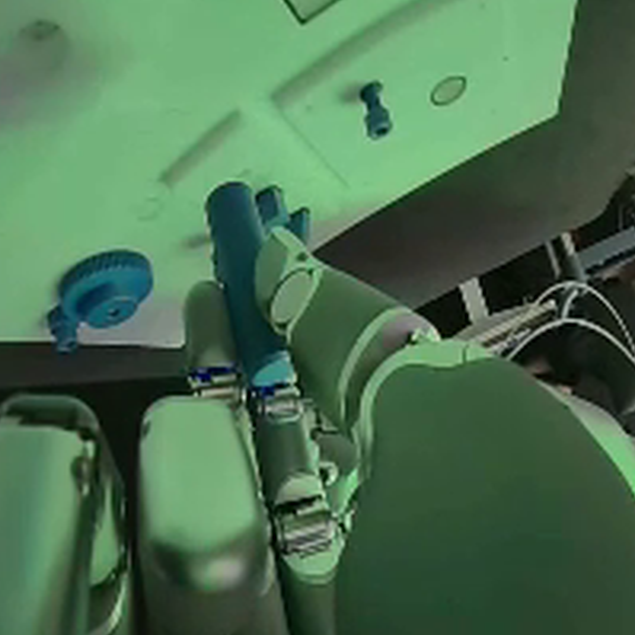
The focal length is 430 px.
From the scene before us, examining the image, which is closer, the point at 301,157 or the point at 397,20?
the point at 397,20

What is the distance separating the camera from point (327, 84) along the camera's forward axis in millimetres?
202

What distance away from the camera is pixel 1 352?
0.944 ft

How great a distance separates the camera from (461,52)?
20.9 centimetres

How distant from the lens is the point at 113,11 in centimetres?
13.3

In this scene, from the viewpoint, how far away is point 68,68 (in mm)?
142

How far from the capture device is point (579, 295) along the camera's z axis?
4.054 ft

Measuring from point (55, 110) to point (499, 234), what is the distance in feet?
1.667

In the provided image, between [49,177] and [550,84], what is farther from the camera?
[550,84]

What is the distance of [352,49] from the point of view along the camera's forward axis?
0.188m

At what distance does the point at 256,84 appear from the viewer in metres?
0.192

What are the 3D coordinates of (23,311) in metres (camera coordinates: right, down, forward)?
(-0.191, -0.012, 0.249)

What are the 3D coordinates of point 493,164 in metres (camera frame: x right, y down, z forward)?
(0.149, -0.112, 0.352)

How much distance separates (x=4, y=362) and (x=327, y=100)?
29.1 centimetres

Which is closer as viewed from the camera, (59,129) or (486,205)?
(59,129)

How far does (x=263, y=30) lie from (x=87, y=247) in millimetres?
140

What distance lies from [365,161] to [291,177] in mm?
49

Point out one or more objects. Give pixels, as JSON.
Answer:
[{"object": "slim blue peg", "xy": [237, 282]}]
